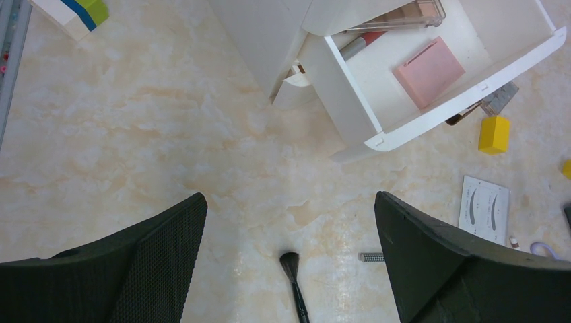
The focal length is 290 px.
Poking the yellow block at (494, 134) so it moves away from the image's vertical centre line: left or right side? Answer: left
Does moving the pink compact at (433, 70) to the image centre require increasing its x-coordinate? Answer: no
